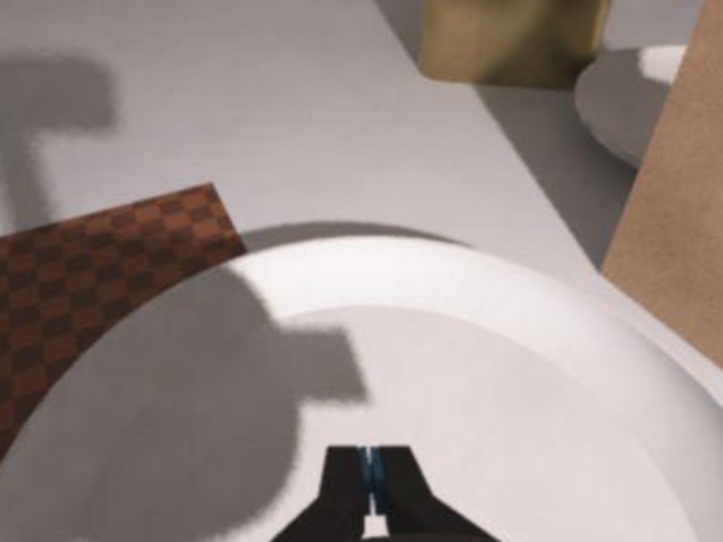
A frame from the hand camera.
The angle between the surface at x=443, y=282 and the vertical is 43 degrees.
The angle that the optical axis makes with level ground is 44 degrees.
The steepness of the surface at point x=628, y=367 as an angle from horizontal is 52 degrees.
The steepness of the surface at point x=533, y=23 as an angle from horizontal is 90 degrees.
